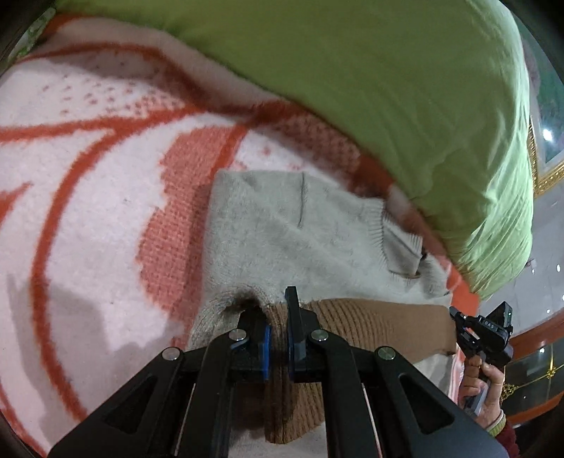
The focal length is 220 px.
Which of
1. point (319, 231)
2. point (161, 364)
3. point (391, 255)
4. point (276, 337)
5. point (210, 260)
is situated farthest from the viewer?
point (391, 255)

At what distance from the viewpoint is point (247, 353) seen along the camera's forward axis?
71 mm

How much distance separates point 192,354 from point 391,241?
0.226 meters

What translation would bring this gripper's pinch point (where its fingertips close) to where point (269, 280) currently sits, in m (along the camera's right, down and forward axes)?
(-0.006, -0.003, 0.011)

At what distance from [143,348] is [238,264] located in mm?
90

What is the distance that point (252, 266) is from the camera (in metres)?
0.138

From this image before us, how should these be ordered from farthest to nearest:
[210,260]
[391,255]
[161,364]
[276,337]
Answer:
[391,255] > [210,260] > [276,337] > [161,364]

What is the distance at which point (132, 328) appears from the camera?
10.6 centimetres

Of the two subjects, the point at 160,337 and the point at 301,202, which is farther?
the point at 301,202

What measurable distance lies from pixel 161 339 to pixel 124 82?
0.233 meters

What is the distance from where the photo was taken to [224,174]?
135 mm

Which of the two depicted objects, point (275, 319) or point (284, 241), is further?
point (284, 241)

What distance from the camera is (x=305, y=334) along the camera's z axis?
0.258 feet

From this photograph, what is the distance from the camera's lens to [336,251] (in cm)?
17.7

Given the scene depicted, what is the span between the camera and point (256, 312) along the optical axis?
0.096 m

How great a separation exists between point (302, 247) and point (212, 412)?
0.126m

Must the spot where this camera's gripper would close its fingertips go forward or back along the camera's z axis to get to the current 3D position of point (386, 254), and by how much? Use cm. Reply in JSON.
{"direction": "forward", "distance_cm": 9.1}

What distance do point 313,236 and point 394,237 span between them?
0.391 ft

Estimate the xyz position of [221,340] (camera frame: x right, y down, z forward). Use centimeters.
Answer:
(-2.2, 4.1, 7.3)

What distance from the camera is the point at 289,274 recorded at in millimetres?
149

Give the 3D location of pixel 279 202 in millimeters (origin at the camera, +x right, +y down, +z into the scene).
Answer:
(0, -22, 155)

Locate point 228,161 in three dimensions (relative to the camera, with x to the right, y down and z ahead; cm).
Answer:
(-4.1, -5.8, 16.2)

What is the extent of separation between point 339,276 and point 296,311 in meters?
0.090

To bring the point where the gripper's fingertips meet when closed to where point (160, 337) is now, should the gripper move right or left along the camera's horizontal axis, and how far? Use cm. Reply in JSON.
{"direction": "left", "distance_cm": 7.6}

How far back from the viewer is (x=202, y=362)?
6.1 cm

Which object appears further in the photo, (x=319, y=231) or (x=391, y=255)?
(x=391, y=255)

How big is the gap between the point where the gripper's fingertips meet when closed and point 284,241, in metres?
0.035
